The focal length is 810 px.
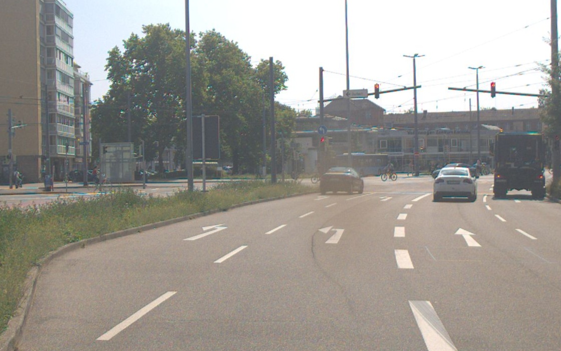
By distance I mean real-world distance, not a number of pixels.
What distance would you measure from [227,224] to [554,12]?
33850 millimetres

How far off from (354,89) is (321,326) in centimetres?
4279

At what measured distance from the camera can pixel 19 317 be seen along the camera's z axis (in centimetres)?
758

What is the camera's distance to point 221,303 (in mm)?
9282

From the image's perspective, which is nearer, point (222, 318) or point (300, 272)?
point (222, 318)

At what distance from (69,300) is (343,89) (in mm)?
41402

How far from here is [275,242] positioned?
54.6 ft

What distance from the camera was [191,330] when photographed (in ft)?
24.9

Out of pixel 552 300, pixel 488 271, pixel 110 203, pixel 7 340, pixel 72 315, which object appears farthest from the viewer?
pixel 110 203

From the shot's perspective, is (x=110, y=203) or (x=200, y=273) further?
(x=110, y=203)

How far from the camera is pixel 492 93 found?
48.7 m

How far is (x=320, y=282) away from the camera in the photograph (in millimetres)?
11020

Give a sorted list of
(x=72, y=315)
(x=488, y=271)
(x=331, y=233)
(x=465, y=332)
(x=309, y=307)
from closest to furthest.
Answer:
(x=465, y=332) < (x=72, y=315) < (x=309, y=307) < (x=488, y=271) < (x=331, y=233)

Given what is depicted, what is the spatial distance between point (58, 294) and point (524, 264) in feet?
25.0

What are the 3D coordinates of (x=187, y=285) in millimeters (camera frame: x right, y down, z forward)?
(-1221, 1380, 10622)

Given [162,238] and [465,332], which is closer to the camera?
[465,332]

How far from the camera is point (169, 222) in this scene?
21402 mm

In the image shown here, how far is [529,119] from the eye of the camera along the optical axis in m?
40.0

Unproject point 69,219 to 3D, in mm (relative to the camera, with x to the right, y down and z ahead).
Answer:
(-4179, 834, 15940)

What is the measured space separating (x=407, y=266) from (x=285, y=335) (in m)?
5.75

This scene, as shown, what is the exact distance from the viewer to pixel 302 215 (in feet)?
83.1

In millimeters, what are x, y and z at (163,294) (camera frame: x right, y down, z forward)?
(-1434, 1379, 9878)

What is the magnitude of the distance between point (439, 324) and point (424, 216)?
57.0 feet
